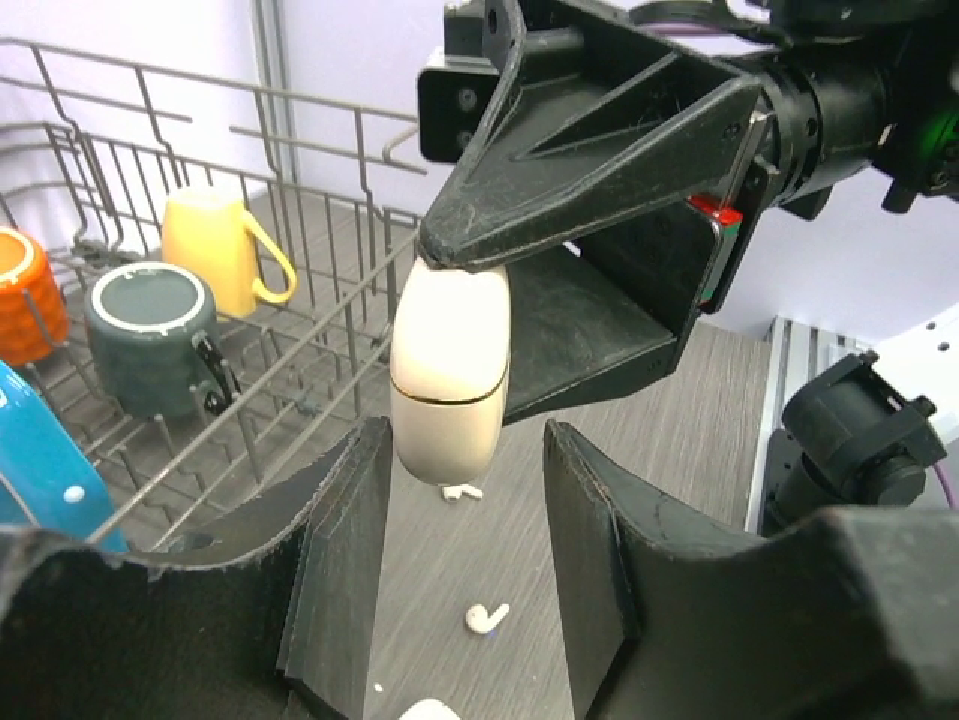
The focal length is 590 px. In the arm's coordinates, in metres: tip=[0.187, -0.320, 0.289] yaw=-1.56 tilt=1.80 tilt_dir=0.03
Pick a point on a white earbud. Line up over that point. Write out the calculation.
White earbud: at (481, 621)
Spot straight below the gripper: (467, 435)
Offset right in the picture ≈ 0.023 m
Offset up in the picture ≈ 0.094 m (measured parallel to the ground, though from here the point appears below the landing spot)
Picture right, in the arm's axes = (cos(yaw), sin(yaw)) = (cos(-1.56), sin(-1.56)) = (0.011, -1.000)
Picture up, in the arm's axes = (-sin(yaw), cos(yaw)) = (1.000, 0.011)
Move = offset right × picture right + offset up × picture up = 0.023 × (0.011, -1.000) + 0.094 × (1.000, 0.011) = (0.094, -0.022) m
New position = tip + move = (0.187, -0.320) + (0.094, -0.022) = (0.281, -0.342) m
Length of the move = √(0.094² + (-0.022)²) = 0.097 m
Lined up already (within 0.02 m)? 0.097 ≥ 0.02, so no
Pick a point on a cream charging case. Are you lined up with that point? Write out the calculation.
Cream charging case: at (451, 326)
Spot straight below the gripper: (467, 435)
Offset right in the picture ≈ -0.005 m
Offset up in the picture ≈ -0.018 m (measured parallel to the ground, though from here the point appears above the landing spot)
Picture right, in the arm's axes = (cos(yaw), sin(yaw)) = (cos(-1.56), sin(-1.56)) = (0.011, -1.000)
Picture up, in the arm's axes = (-sin(yaw), cos(yaw)) = (1.000, 0.011)
Move = offset right × picture right + offset up × picture up = -0.005 × (0.011, -1.000) + (-0.018) × (1.000, 0.011) = (-0.018, 0.005) m
New position = tip + move = (0.187, -0.320) + (-0.018, 0.005) = (0.169, -0.315) m
Length of the move = √((-0.018)² + 0.005²) = 0.019 m
Lined up (within 0.02 m)? 0.019 < 0.02, so yes
